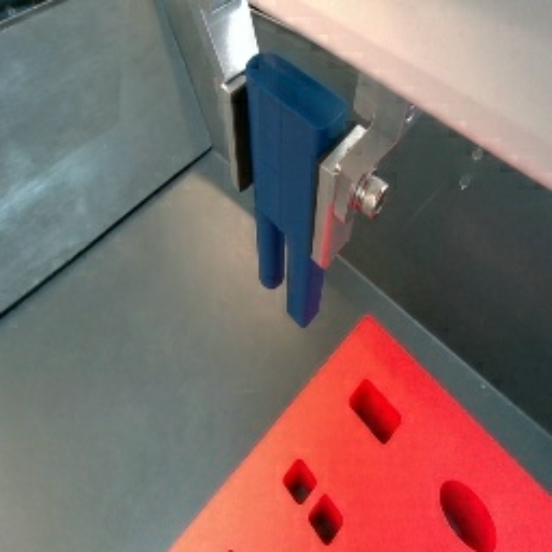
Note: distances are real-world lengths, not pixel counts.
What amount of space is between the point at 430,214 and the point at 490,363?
11.9 centimetres

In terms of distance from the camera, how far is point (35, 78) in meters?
0.402

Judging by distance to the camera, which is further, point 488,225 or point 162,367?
point 162,367

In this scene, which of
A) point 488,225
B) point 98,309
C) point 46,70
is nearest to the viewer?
point 488,225

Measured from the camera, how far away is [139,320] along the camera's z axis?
0.366 meters

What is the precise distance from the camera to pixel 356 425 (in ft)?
0.825

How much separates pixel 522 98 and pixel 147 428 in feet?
1.057

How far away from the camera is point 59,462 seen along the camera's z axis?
0.298 meters

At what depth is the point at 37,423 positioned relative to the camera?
0.316 meters

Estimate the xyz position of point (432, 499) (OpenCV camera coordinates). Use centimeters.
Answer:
(11.0, 11.4, 22.6)

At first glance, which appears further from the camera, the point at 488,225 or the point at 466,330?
the point at 466,330

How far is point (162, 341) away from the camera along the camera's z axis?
1.153ft

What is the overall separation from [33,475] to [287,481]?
228 millimetres

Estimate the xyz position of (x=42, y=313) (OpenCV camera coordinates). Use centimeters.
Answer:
(-25.7, 3.2, 37.6)

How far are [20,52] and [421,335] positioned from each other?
1.692 ft

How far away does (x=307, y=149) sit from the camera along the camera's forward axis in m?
0.110

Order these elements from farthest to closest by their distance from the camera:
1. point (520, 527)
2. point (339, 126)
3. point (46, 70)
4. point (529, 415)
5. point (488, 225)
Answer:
point (46, 70), point (529, 415), point (488, 225), point (520, 527), point (339, 126)

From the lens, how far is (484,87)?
0.064 m

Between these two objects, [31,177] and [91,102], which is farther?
[91,102]

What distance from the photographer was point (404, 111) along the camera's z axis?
3.59 inches

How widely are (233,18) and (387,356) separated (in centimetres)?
22.7

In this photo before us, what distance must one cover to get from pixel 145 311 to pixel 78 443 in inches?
4.48

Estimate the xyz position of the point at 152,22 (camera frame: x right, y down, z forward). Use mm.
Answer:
(-164, -265, 464)
